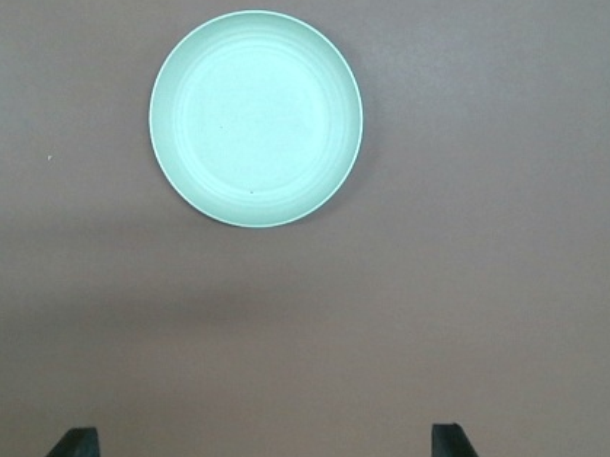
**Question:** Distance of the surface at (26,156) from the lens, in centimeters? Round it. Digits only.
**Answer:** 62

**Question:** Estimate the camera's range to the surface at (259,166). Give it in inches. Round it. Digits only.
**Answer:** 24

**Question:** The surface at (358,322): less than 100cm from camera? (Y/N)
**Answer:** Y

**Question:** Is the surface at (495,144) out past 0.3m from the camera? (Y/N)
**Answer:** Y

